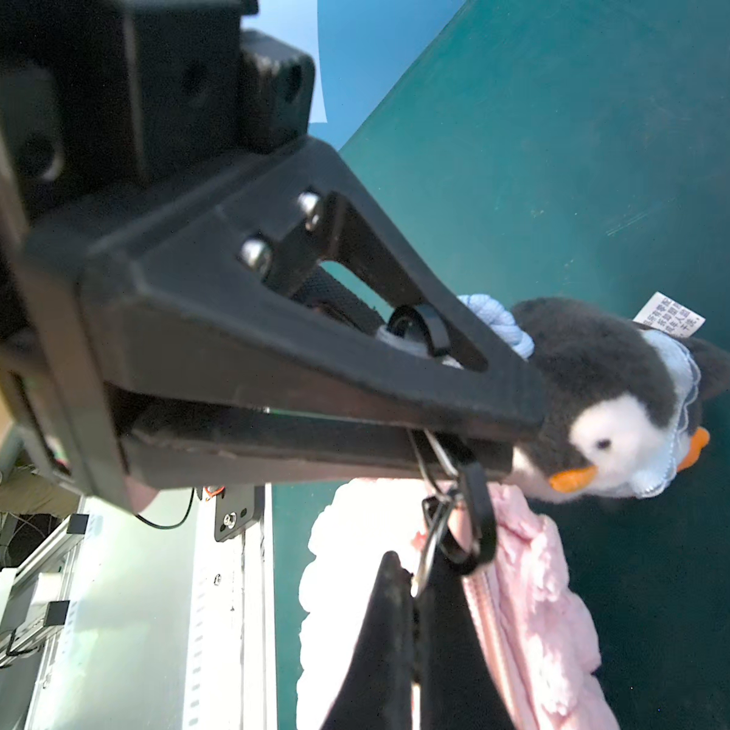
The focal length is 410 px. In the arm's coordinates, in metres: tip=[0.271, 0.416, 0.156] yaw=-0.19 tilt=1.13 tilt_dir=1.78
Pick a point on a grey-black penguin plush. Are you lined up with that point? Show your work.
Grey-black penguin plush: at (606, 392)
Going straight down, the gripper lands at: (505, 587)
Gap right in the picture: about 0.048 m
Gap up in the picture: about 0.042 m
Picture right, in the arm's axes = (cos(yaw), sin(yaw)) = (cos(-0.19), sin(-0.19)) = (0.982, -0.189)
Picture up, in the arm's axes = (-sin(yaw), cos(yaw)) = (0.189, 0.982)
Move = gap right * picture right + gap up * picture up = 0.048 * (0.982, -0.189) + 0.042 * (0.189, 0.982) = (0.055, 0.032) m
Goal = tip + move = (0.271, 0.416) + (0.055, 0.032) = (0.326, 0.448) m
Length of the move = sqrt(0.055^2 + 0.032^2) = 0.064 m
Lined up (within 0.02 m)? 0.064 >= 0.02, so no
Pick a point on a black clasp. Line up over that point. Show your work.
Black clasp: at (482, 505)
Going straight down, the gripper lands at: (505, 587)
Gap right in the picture: about 0.033 m (measured parallel to the ground, though from here the point appears left of the landing spot)
Gap up in the picture: about 0.009 m
Picture right, in the arm's axes = (cos(yaw), sin(yaw)) = (cos(-0.19), sin(-0.19)) = (0.982, -0.189)
Picture up, in the arm's axes = (-sin(yaw), cos(yaw)) = (0.189, 0.982)
Move = gap right * picture right + gap up * picture up = 0.033 * (0.982, -0.189) + 0.009 * (0.189, 0.982) = (0.034, 0.003) m
Goal = tip + move = (0.271, 0.416) + (0.034, 0.003) = (0.305, 0.419) m
Length of the move = sqrt(0.034^2 + 0.003^2) = 0.034 m
Lined up already (within 0.02 m)? 0.034 >= 0.02, so no
